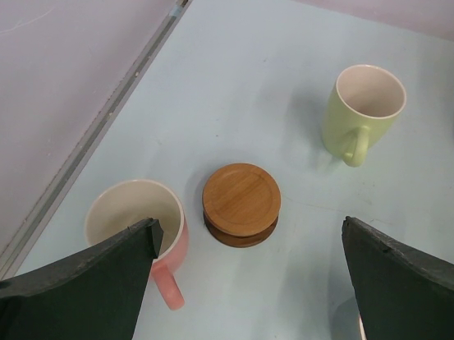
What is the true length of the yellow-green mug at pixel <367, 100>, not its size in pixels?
0.117 meters.
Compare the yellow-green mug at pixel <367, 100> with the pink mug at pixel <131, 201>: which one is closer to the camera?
The pink mug.
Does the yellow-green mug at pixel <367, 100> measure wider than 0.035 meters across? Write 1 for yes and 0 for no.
1
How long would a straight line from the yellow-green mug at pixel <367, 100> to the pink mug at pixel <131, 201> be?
0.308 meters.
